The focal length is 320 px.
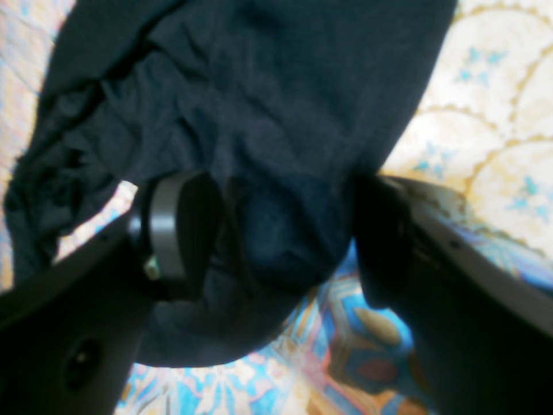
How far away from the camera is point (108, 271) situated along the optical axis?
7.4 cm

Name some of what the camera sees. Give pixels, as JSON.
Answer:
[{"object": "t-shirt", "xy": [253, 114]}, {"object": "table", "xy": [529, 114]}]

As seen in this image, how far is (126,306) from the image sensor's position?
0.080 m

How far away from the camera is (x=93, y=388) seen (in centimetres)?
6.9

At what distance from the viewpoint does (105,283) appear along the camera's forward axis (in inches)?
2.86

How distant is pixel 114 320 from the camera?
0.249 feet
